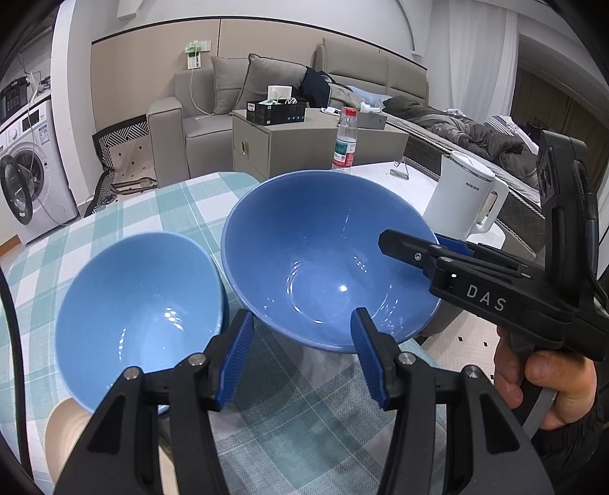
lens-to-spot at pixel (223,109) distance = 134.0 cm.
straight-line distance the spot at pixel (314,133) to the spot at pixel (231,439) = 80.0 cm.
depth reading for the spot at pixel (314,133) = 70.7 cm.
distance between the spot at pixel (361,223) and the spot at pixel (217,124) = 129.9 cm.
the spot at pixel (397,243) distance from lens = 15.2 cm.
